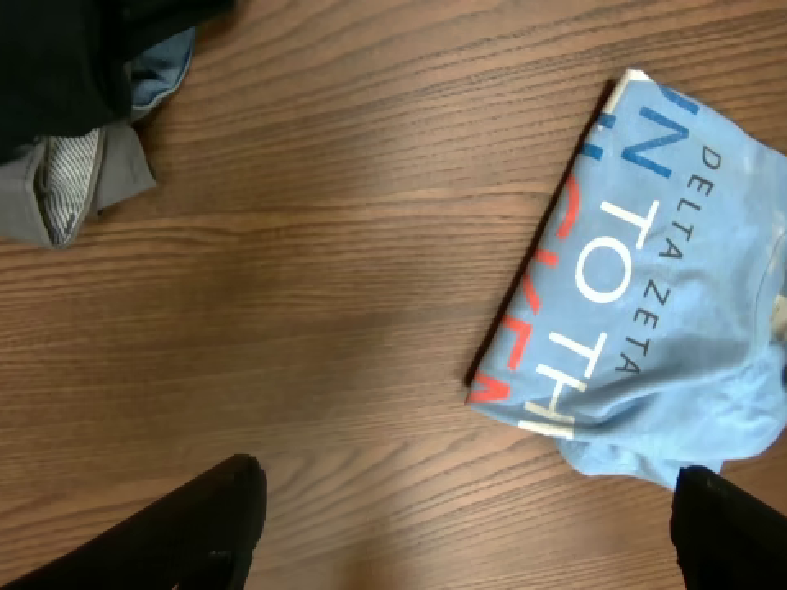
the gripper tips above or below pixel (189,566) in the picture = above
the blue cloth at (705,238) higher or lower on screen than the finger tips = higher
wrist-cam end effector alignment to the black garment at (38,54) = 0.143 meters left; 0.067 meters up
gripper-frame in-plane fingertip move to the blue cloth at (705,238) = 0.153 meters right; 0.047 meters down
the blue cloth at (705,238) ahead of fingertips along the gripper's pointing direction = 0.259 meters
